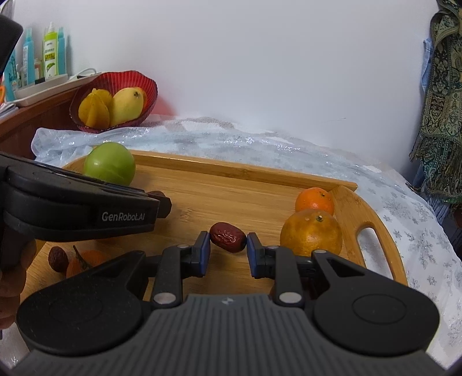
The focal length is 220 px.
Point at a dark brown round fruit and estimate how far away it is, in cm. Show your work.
Pixel: (225, 235)
Edge pixels: (222, 248), (233, 226)
Apparent span = sqrt((233 - 222)^2 + (248 - 226)^2) = 25 px
True span: about 1.7 cm
Depth = focal length * true span / apparent span = 220 * 1.7 / 25 = 15.0 cm
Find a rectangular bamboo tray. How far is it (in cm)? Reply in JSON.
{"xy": [254, 199], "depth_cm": 24.1}
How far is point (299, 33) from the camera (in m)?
0.397
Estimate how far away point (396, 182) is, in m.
0.374
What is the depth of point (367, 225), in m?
0.190
